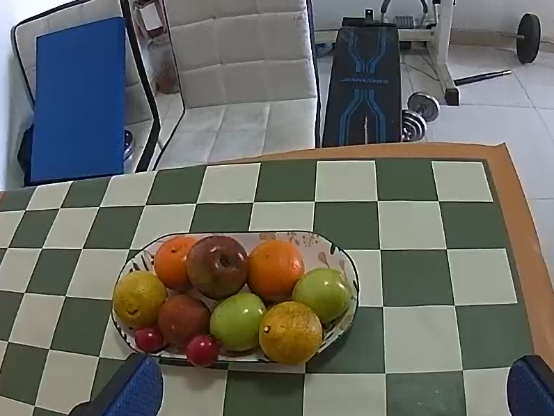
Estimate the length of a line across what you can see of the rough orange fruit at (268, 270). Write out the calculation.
Physical span ≈ 5.6 cm
Opposite edges: (248, 270), (304, 270)
Apparent span = 304 − 248 = 56 px
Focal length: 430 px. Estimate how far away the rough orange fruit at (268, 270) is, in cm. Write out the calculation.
Distance from the camera = focal length × physical span / apparent span = 430 × 5.6 / 56 = 43.0 cm
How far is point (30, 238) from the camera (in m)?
0.53
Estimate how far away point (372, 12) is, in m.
2.00
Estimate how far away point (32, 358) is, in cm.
42.0
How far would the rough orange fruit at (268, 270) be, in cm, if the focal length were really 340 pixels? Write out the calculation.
Distance from the camera = focal length × physical span / apparent span = 340 × 5.6 / 56 = 34.0 cm
